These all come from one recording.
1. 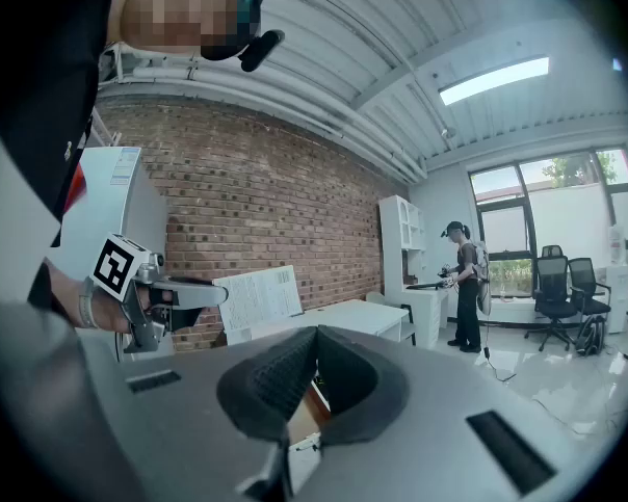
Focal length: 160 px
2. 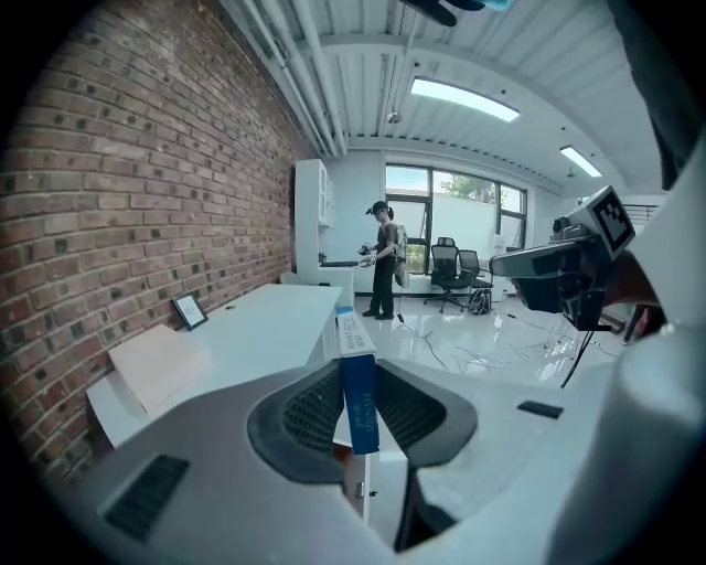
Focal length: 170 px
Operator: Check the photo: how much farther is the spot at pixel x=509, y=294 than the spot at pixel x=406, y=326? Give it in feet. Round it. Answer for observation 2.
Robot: by 3 ft
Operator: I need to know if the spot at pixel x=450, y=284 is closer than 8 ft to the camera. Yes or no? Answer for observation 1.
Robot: yes
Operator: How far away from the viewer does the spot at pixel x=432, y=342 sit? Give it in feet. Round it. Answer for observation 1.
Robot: Somewhere near 4 ft.
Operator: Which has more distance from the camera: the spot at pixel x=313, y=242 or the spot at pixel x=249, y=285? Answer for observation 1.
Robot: The spot at pixel x=313, y=242 lies farther out.
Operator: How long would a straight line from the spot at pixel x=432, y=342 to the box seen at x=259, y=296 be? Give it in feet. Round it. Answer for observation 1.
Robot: Roughly 7 ft in a straight line.
